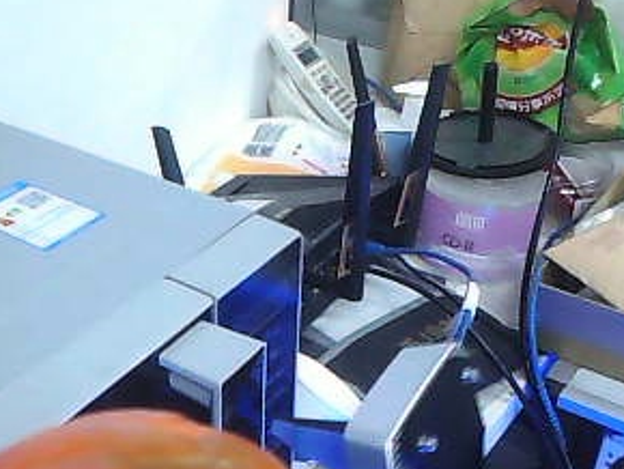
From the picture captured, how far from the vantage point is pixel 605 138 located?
1039 millimetres

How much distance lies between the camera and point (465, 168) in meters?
0.957

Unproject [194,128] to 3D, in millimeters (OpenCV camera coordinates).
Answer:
(-132, -120, 1094)

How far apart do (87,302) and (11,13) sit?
1.466 feet

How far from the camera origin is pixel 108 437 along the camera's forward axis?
0.110m

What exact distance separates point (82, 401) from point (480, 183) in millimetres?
630

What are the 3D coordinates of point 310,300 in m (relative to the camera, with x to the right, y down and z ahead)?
(-0.001, 0.055, 0.820)

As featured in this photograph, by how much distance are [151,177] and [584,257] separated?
44.7 cm

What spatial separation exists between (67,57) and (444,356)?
0.600 metres

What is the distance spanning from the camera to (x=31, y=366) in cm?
40.4

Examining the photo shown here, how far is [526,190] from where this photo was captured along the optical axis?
954 mm

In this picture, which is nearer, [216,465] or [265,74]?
[216,465]

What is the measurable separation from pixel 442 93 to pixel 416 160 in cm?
6.4

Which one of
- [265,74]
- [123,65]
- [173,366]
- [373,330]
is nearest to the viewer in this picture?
[173,366]

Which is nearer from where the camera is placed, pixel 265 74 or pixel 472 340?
pixel 472 340

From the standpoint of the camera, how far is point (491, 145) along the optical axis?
3.265 feet

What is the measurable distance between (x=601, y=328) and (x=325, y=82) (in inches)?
18.62

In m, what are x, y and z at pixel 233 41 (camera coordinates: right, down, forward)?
(-0.089, -0.217, 1.105)

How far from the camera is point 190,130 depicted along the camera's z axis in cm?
108.8

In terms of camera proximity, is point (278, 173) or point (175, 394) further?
point (278, 173)

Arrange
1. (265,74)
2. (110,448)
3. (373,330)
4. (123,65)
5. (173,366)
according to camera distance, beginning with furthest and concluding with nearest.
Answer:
(265,74)
(123,65)
(373,330)
(173,366)
(110,448)

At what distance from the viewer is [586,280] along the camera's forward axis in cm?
83.5

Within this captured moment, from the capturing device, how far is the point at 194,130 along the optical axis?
1.096 metres
